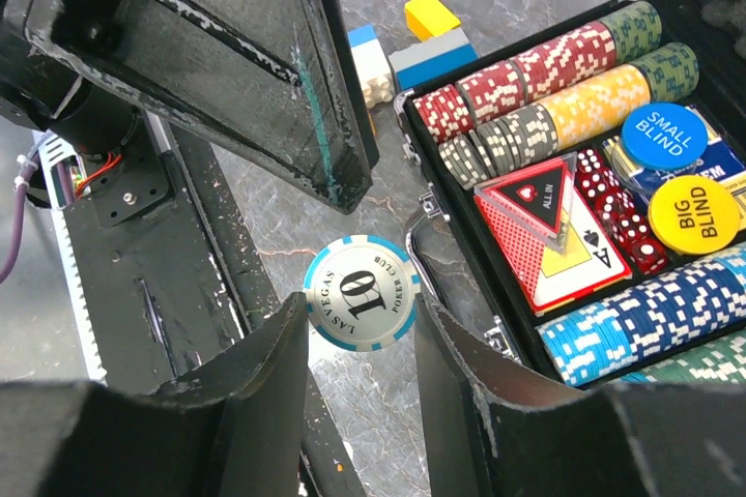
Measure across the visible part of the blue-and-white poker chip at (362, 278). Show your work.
True size: about 4.0 cm
Opposite edges: (362, 235), (362, 351)
Size in pixels = 351 - 235 = 116 px
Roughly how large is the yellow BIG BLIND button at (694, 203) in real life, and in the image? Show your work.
True size: about 5.0 cm
Opposite edges: (694, 175), (694, 254)
Size in pixels = 254 - 175 = 79 px
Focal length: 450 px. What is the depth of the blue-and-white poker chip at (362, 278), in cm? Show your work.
Distance = focal length * true size / size in pixels = 450 * 4.0 / 116 = 15.5 cm
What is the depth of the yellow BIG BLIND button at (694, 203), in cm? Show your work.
Distance = focal length * true size / size in pixels = 450 * 5.0 / 79 = 28.5 cm
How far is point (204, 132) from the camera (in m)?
0.117
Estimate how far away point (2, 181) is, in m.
0.446
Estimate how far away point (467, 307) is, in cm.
31.5
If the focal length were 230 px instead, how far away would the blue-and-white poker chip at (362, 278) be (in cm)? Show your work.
Distance = focal length * true size / size in pixels = 230 * 4.0 / 116 = 7.9 cm
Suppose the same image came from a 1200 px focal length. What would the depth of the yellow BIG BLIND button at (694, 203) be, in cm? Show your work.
Distance = focal length * true size / size in pixels = 1200 * 5.0 / 79 = 75.9 cm
